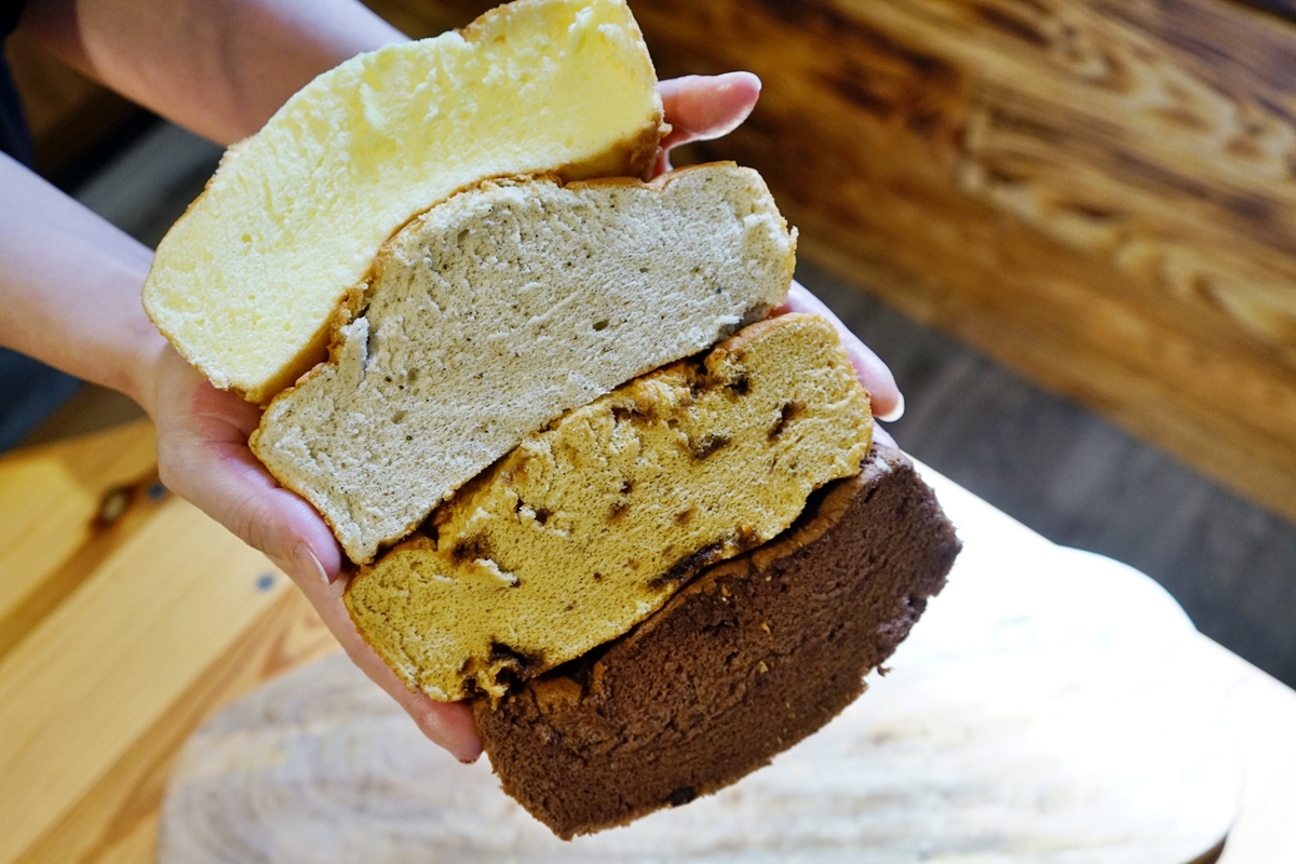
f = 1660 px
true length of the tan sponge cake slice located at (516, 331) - 15.6 cm
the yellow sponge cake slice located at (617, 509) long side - 15.9 cm
